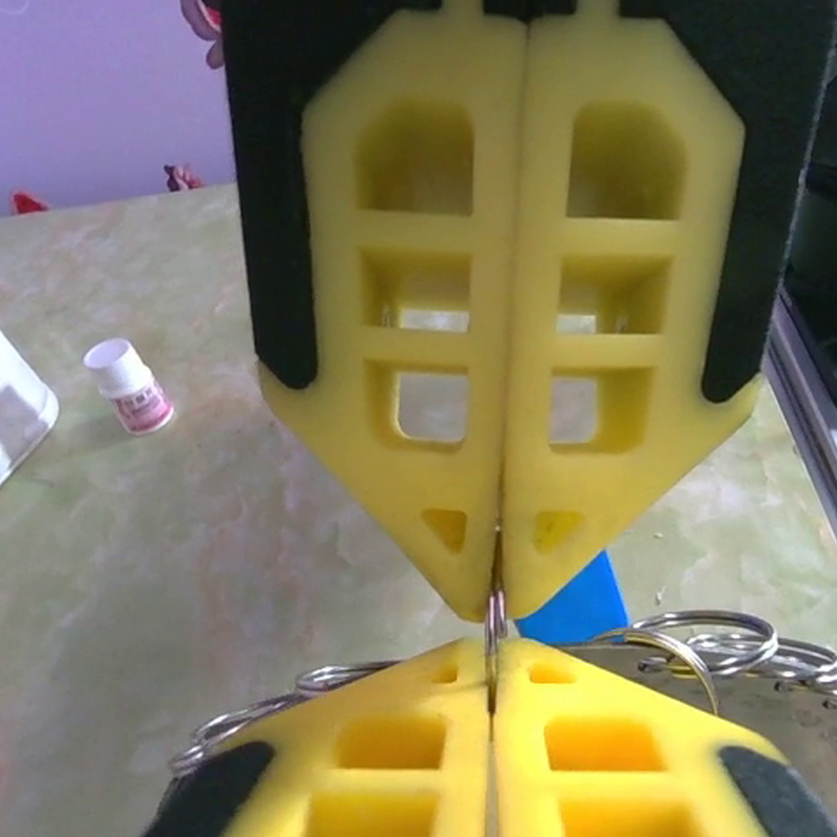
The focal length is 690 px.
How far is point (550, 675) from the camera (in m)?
0.08
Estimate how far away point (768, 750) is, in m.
0.06
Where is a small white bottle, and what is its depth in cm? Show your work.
Pixel: (129, 387)
Opposite edges: (100, 344), (158, 429)
Span in pixels = sqrt((158 - 100)**2 + (429 - 344)**2) = 103 px
Real span ~ 5.6 cm
Depth = focal length * real span / span in pixels = 690 * 5.6 / 103 = 37.5 cm
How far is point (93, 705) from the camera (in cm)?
27.7
